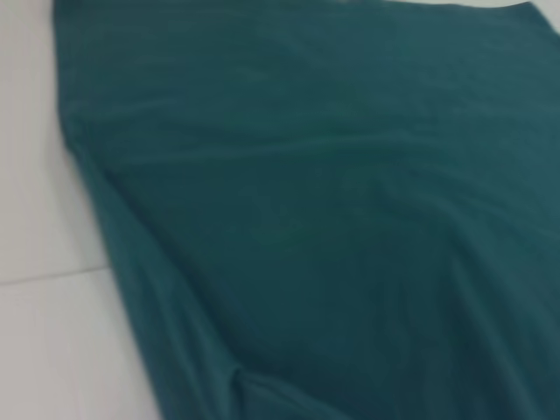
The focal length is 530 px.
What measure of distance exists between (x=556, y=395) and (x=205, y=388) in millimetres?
177

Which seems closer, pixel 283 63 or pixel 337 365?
pixel 337 365

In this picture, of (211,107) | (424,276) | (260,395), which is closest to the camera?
(260,395)

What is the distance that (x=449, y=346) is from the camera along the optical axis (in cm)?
28.3

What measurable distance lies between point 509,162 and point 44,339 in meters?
0.344

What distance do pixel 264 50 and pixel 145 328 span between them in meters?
0.300

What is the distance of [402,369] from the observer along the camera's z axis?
0.269 m

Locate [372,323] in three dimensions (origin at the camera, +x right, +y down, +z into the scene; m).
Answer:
(0.053, 0.059, 0.286)

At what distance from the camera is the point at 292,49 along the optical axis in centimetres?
48.8

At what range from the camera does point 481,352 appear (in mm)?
283

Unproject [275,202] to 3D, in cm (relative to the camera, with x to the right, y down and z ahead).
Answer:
(0.1, -0.7, 34.2)

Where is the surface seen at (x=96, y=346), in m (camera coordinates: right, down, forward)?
(-0.085, 0.064, 0.257)

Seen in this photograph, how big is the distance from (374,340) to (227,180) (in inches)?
5.52

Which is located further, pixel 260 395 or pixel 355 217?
pixel 355 217

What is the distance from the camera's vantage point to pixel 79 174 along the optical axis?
0.338 metres

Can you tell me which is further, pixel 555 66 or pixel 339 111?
pixel 555 66

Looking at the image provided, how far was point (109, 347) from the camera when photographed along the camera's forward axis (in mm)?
257

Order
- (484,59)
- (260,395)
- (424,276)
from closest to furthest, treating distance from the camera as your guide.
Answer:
(260,395)
(424,276)
(484,59)

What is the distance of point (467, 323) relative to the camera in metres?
0.295

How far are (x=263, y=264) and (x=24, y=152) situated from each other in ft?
0.567

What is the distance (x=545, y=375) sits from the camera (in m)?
0.279

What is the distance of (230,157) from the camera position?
0.367m

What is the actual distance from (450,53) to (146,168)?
33.9 cm
